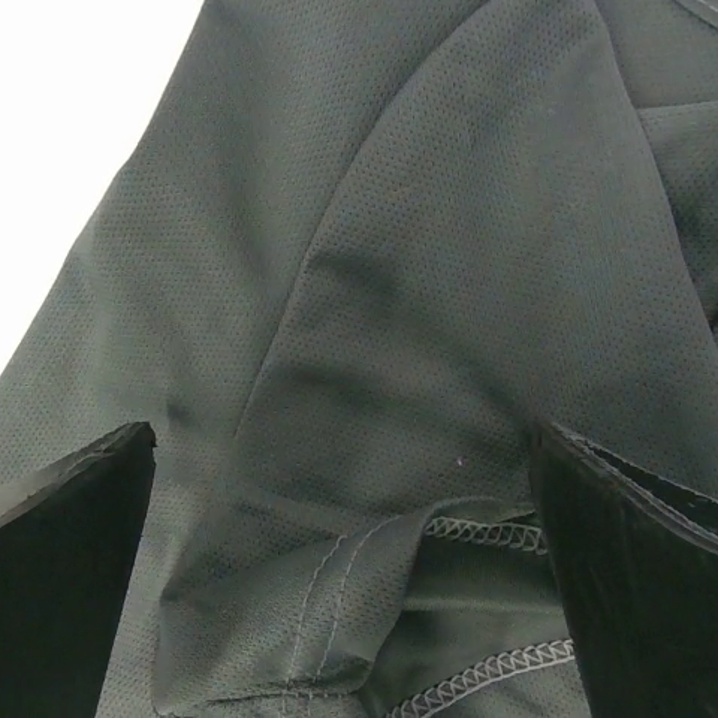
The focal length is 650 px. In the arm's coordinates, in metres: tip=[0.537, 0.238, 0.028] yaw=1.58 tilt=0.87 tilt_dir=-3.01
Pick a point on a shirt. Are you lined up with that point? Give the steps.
Shirt: at (492, 269)
Where the gripper would land if lowered straight down: (344, 432)
Error right in the image ≈ 0.035 m
Error up in the image ≈ 0.038 m
Image right, in the arm's axes = (cos(yaw), sin(yaw)) = (cos(1.58), sin(1.58)) = (-0.009, 1.000)
Image up, in the arm's axes = (-sin(yaw), cos(yaw)) = (-1.000, -0.009)
Move = error right × image right + error up × image up = 0.035 × (-0.009, 1.000) + 0.038 × (-1.000, -0.009) = (-0.038, 0.035) m
Target = tip + move = (0.537, 0.238) + (-0.038, 0.035) = (0.499, 0.273) m
Length of the move = √((-0.038)² + 0.035²) = 0.052 m
Lined up (within 0.02 m)? 0.052 ≥ 0.02, so no
